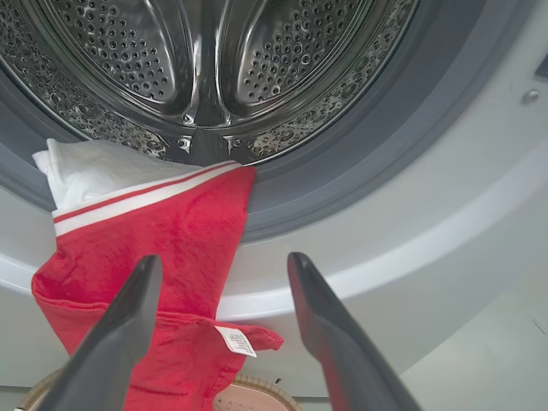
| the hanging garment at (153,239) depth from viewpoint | 7.1 inches. |
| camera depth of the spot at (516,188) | 8.3 inches. |
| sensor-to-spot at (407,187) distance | 7.9 inches. |
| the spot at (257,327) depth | 8.8 inches. |
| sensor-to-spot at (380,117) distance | 7.9 inches. |
